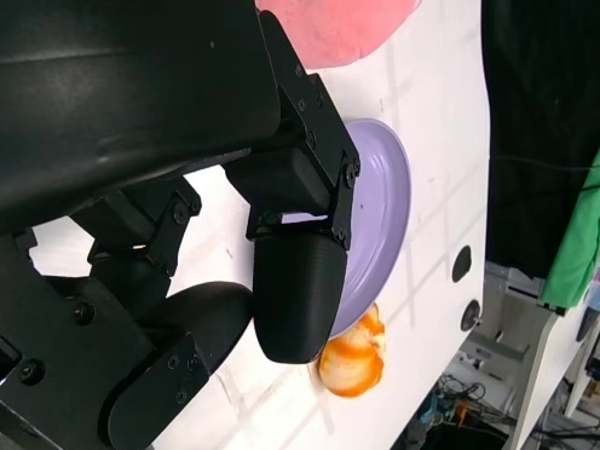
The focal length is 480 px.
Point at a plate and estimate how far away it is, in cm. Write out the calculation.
Pixel: (375, 231)
Opposite edges: (368, 306), (381, 121)
Size in pixels = √((381 − 368)² + (306 − 121)²) = 185 px
True size ≈ 17.7 cm
Distance = focal length × true size / size in pixels = 480 × 17.7 / 185 = 45.9 cm
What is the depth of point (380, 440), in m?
0.69
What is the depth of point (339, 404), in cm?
55.4
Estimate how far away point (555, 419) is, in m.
2.39
